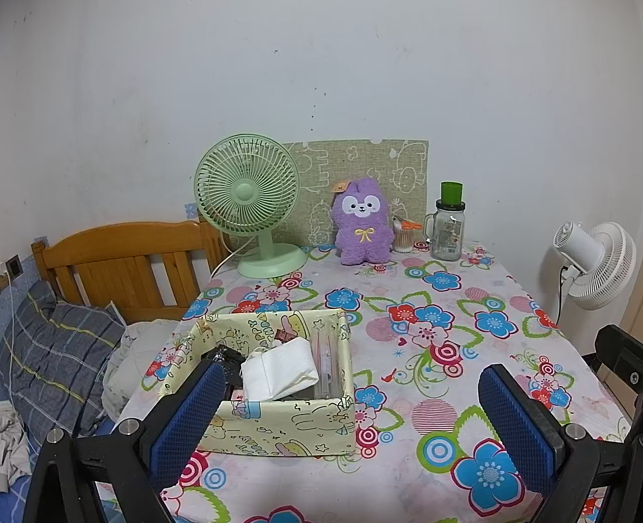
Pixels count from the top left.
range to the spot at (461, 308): 0.516m
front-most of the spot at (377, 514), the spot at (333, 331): the spot at (377, 514)
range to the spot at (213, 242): 0.829m
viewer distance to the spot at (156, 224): 0.820m
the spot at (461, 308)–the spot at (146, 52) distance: 1.057m
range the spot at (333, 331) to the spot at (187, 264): 0.657m
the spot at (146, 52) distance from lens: 0.631m
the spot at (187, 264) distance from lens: 0.876m
